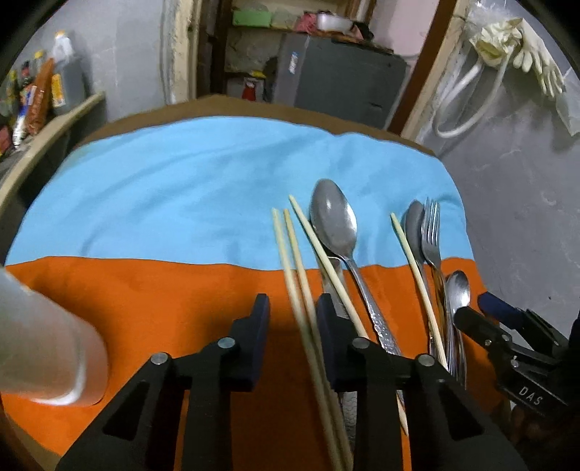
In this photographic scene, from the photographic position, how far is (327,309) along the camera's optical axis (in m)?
0.101

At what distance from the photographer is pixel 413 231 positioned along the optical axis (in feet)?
0.545

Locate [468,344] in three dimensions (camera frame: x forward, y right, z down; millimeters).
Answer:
(129, 150, 84)

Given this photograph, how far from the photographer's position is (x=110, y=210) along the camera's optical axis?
0.397 ft

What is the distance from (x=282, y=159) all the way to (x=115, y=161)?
0.154 m

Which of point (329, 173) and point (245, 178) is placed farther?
point (329, 173)

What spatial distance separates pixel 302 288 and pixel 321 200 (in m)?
0.062

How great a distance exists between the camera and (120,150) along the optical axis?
148mm

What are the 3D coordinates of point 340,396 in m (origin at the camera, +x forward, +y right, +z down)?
(0.099, 0.027, 0.083)

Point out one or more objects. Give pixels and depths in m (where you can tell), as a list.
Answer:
- grey cabinet [341,76]: 0.715 m
- large spoon [333,216]: 0.149 m
- translucent white cup [46,343]

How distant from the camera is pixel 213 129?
0.174 metres

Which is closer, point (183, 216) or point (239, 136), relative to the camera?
point (183, 216)

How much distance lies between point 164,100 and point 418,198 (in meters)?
0.597

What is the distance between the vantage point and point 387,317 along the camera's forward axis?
13.2cm

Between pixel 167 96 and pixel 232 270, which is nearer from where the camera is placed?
pixel 232 270

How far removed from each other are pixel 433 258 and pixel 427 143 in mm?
660

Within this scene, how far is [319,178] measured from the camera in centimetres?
18.1

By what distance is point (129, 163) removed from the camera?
14.3 centimetres
